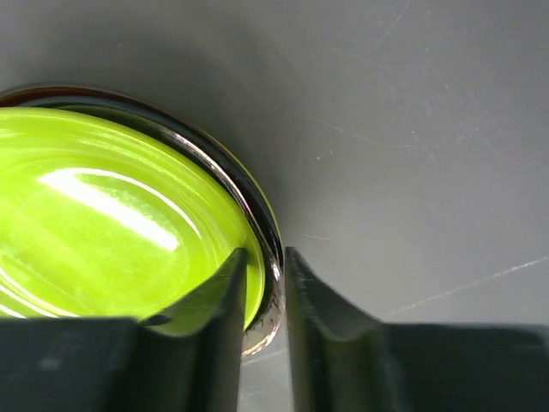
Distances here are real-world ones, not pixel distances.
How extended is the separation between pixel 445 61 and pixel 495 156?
4.8 cm

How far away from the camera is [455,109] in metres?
0.136

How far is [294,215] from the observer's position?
17.2cm

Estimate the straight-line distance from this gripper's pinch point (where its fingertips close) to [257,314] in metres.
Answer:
0.036

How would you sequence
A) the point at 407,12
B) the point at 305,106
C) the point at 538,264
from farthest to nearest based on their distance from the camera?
the point at 538,264 > the point at 305,106 > the point at 407,12

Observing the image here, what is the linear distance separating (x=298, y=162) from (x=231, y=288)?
0.078 m

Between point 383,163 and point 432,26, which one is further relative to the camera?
point 383,163

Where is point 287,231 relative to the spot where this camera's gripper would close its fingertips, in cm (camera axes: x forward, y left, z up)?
(2.9, -1.1, 0.8)

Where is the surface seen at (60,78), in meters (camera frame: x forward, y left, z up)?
(0.151, 0.097, 0.059)

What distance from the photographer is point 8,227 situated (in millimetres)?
157

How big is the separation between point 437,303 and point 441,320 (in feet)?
0.049

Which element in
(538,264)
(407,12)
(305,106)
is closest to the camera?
(407,12)

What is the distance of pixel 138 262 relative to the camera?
0.162 metres

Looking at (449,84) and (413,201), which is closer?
(449,84)

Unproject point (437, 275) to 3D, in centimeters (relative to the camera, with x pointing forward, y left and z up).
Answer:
(18.0, -8.8, -3.6)

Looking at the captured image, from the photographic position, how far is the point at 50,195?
148 mm

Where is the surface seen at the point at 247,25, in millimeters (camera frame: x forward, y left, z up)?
(130, 10, 71)

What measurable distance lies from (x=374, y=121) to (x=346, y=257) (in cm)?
7.5

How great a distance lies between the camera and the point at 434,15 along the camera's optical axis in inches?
4.73

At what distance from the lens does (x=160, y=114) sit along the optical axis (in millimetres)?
140

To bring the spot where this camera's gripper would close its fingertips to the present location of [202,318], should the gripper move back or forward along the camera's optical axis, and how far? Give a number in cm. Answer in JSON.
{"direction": "back", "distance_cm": 7.4}

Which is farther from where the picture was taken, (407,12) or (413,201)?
(413,201)

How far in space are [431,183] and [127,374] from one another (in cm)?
15.2

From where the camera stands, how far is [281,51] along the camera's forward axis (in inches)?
5.24

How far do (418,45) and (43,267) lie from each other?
0.197 m

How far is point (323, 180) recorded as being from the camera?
0.525 ft

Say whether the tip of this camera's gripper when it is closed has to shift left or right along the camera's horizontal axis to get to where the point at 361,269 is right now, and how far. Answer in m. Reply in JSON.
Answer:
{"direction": "right", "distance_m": 0.052}
